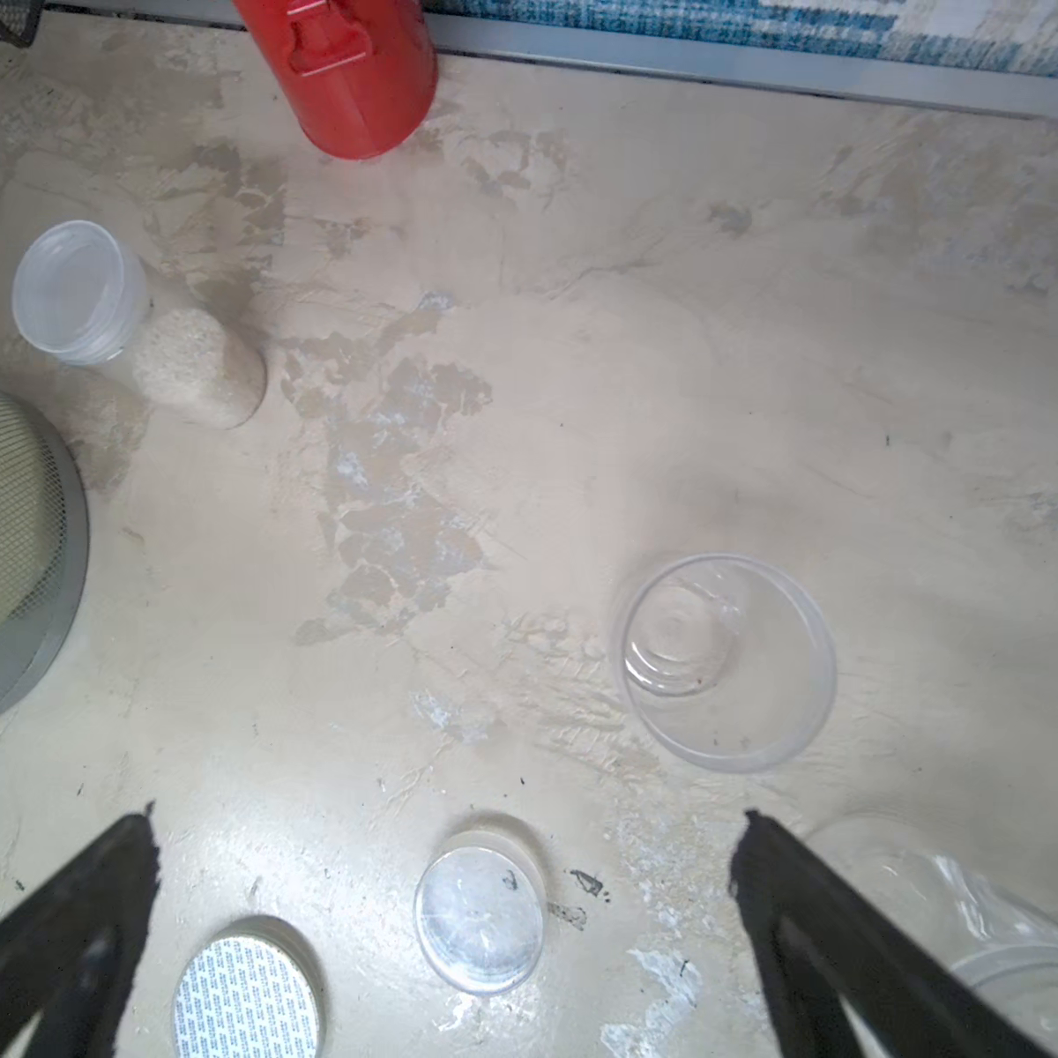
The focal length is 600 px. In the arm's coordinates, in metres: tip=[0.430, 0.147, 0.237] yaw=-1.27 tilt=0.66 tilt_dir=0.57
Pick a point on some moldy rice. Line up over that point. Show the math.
Moldy rice: at (197, 365)
Where the gripper would land: (535, 707)
Offset right in the image ≈ -0.163 m
Offset up in the image ≈ 0.157 m
Image right, in the arm's axes = (cos(yaw), sin(yaw)) = (cos(-1.27), sin(-1.27)) = (0.296, -0.955)
Image up, in the arm's axes = (-sin(yaw), cos(yaw)) = (0.955, 0.296)
Move = offset right × image right + offset up × image up = -0.163 × (0.296, -0.955) + 0.157 × (0.955, 0.296) = (0.102, 0.202) m
Target = tip + move = (0.430, 0.147) + (0.102, 0.202) = (0.532, 0.349) m
Distance to move = √(0.102² + 0.202²) = 0.226 m
Lined up before moving (within 0.02 m)? 0.226 ≥ 0.02, so no
